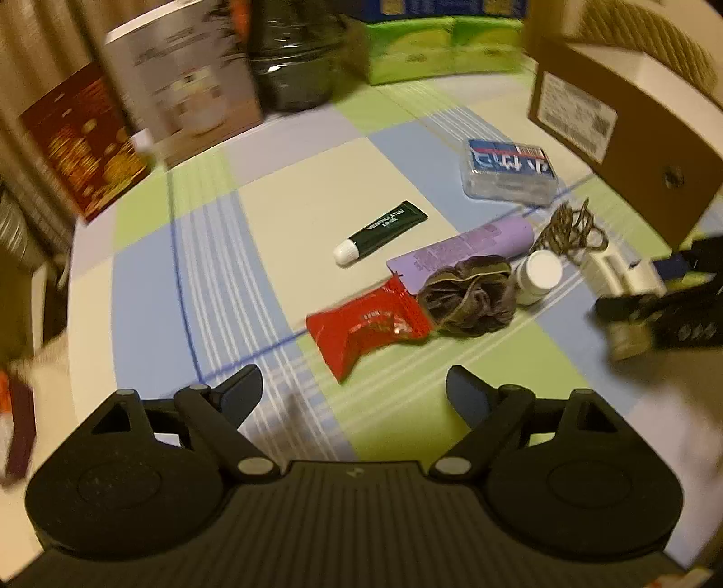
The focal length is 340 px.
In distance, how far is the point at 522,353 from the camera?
196 mm

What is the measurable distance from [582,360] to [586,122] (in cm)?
24.7

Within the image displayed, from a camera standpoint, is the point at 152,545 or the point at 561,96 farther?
the point at 561,96

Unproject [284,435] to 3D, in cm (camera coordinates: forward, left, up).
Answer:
(18.2, 4.2, -8.3)

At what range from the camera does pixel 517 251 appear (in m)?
0.22

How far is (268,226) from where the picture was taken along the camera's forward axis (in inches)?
10.47

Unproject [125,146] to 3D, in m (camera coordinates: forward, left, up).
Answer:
(0.279, 0.251, 0.157)

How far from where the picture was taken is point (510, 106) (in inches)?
13.94

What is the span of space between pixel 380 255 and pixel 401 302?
0.06m

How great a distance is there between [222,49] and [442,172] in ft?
0.84

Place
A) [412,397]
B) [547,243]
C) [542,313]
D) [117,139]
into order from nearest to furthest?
[412,397], [542,313], [547,243], [117,139]

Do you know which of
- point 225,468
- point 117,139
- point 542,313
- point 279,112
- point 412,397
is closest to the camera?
point 225,468

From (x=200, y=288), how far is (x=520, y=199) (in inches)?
10.57

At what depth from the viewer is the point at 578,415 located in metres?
0.07

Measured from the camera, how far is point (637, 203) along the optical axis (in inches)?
9.72

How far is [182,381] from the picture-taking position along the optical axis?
0.660 feet

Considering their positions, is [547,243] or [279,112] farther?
[279,112]

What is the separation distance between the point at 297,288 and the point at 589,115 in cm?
32.8

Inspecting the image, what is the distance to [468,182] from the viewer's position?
0.26 metres

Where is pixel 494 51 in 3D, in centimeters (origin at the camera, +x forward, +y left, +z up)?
(37.7, -19.9, 35.1)

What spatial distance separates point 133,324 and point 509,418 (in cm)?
26.2

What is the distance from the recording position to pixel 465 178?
0.27 metres

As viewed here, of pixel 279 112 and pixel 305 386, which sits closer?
pixel 305 386
